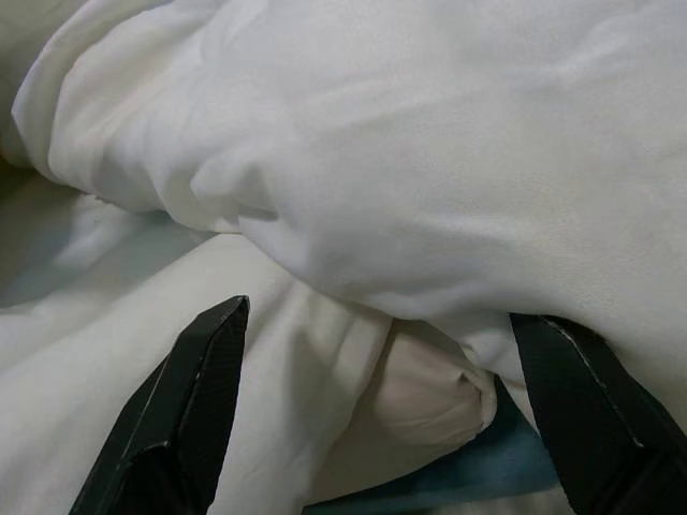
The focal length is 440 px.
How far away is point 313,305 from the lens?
0.155m

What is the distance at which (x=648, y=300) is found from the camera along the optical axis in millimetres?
81

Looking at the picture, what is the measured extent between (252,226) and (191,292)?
32 millimetres

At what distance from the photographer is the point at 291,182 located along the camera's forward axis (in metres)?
0.114

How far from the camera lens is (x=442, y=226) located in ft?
0.306

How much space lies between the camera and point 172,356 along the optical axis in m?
0.082

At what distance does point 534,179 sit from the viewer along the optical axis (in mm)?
88

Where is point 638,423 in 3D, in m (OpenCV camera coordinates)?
(0.046, 0.026, 0.068)

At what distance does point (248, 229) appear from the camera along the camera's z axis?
0.501 feet

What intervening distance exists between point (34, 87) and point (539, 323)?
0.208 metres

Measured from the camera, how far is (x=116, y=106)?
0.559 ft

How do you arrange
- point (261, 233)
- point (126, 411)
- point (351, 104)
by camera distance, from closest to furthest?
point (126, 411) → point (351, 104) → point (261, 233)

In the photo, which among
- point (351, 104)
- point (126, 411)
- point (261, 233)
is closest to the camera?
point (126, 411)

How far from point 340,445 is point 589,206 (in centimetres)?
12.5

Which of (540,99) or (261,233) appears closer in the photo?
(540,99)

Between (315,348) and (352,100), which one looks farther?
(315,348)

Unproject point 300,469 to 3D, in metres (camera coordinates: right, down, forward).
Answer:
(-0.014, 0.071, 0.142)

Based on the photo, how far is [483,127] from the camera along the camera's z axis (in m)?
0.091

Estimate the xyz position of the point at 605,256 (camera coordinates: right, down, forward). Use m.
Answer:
(0.051, 0.001, 0.085)

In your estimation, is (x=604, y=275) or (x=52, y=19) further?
(x=52, y=19)

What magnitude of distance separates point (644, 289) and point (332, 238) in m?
0.068

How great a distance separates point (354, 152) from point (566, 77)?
48 mm

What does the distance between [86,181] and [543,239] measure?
0.192m
